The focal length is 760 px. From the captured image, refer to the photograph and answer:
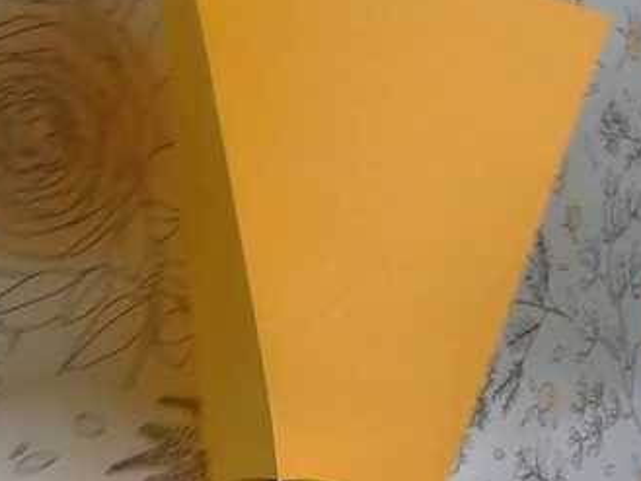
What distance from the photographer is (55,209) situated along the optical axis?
11.2 cm

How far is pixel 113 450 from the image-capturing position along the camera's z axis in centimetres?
12.2

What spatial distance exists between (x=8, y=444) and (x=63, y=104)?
0.169 feet

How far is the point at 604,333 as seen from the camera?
0.848ft

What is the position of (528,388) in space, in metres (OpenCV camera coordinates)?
(0.059, 0.042, 0.222)

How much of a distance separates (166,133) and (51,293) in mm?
33

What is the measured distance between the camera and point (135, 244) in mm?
123

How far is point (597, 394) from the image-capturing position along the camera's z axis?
0.257m

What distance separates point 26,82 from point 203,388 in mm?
59

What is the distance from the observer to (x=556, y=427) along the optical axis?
237 mm

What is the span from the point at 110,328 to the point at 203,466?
0.109ft

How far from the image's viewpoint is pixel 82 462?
11.8 centimetres

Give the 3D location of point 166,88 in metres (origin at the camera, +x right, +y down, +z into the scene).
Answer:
(-0.026, -0.025, 0.126)

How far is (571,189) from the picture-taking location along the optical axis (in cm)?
23.4

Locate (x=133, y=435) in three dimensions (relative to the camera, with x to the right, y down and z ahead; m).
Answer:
(-0.031, 0.032, 0.124)

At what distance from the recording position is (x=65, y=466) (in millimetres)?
115

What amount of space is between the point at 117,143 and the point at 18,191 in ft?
0.061

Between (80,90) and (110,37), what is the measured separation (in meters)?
0.010
